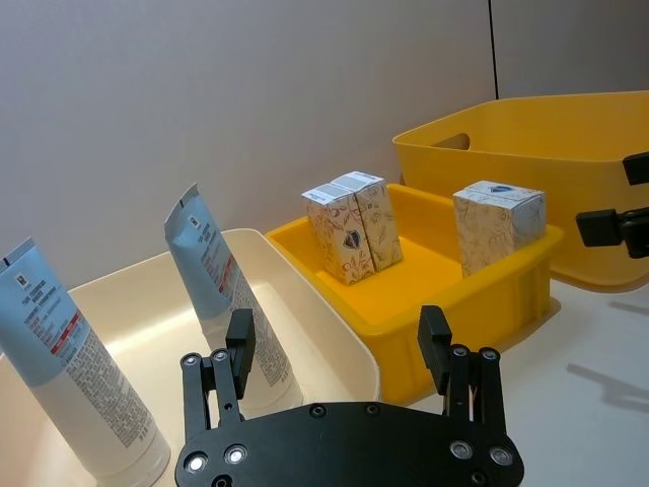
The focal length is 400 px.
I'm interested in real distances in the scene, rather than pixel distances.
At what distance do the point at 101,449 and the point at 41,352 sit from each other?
78mm

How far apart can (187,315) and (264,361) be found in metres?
0.24

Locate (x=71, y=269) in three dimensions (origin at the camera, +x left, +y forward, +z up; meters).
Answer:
(0.273, 0.429, -0.026)

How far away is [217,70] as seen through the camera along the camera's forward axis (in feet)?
1.39

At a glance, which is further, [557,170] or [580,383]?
[557,170]

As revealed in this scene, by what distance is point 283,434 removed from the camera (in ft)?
0.38

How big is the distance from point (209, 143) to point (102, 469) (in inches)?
12.62

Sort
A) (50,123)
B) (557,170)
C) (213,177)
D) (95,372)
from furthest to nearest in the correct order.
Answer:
(213,177) → (50,123) → (557,170) → (95,372)

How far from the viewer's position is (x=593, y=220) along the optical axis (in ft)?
0.68

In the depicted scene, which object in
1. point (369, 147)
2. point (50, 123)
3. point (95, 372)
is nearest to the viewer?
point (95, 372)

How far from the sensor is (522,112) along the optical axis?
538 mm

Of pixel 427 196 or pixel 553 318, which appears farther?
pixel 427 196

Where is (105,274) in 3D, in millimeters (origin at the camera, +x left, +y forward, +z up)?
(243, 444, -32)

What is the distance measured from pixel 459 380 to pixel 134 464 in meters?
0.23

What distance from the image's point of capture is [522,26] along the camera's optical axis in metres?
0.56

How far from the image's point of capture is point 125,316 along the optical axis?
0.45 metres

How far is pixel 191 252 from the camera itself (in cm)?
22.4

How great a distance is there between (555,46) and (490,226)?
45.7 cm

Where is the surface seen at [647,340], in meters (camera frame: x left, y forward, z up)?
(-0.228, 0.278, -0.067)

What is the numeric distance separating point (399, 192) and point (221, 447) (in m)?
0.40

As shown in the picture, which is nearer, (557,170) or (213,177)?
(557,170)

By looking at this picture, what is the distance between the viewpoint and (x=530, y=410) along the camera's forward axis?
25.4 centimetres

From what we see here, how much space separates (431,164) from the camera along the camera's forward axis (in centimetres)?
44.5
